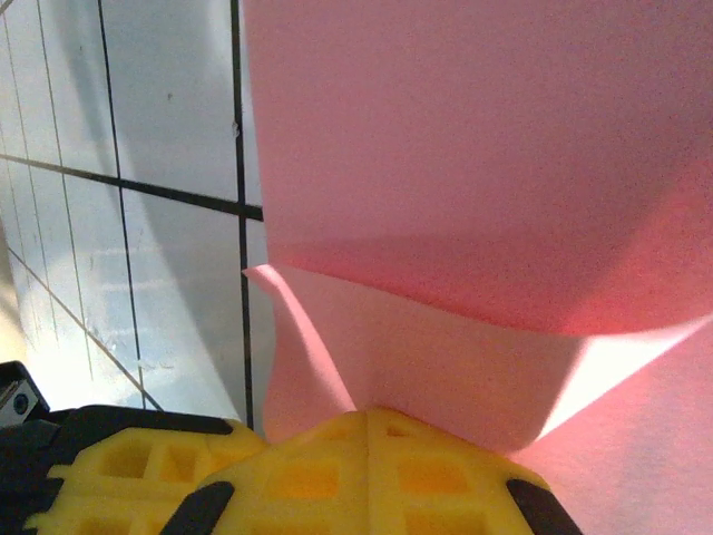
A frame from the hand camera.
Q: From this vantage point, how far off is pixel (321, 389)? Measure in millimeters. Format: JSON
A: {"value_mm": 107}
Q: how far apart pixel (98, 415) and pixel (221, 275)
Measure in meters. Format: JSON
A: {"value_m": 0.05}
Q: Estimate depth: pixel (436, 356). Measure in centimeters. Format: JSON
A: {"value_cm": 8}
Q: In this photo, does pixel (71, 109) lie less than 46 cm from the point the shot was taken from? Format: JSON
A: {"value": true}
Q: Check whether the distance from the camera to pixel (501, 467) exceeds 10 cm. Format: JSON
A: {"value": false}
